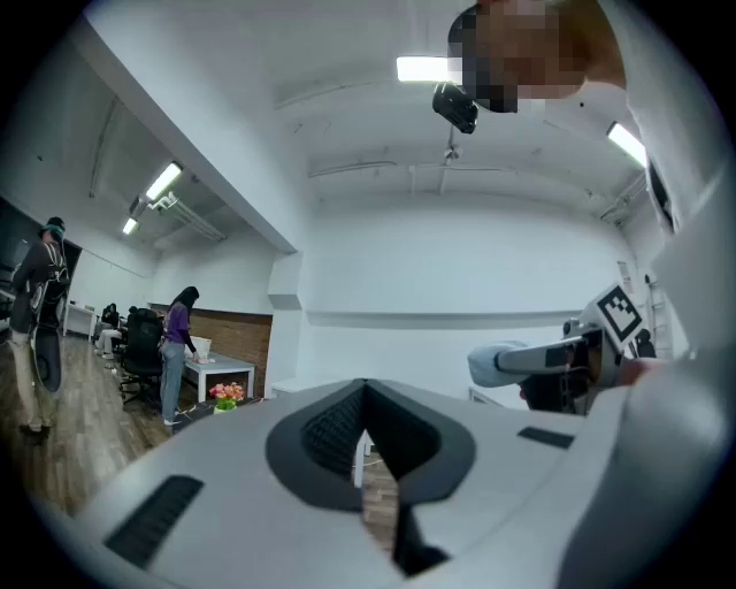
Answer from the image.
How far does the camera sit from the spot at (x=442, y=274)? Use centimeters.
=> 170.3 cm
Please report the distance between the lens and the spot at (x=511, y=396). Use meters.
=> 0.970 m
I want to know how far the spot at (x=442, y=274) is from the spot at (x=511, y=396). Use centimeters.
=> 126.2 cm
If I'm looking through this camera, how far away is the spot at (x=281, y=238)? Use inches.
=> 65.0 in
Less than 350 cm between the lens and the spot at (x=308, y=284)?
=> yes
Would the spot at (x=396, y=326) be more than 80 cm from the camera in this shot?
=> yes
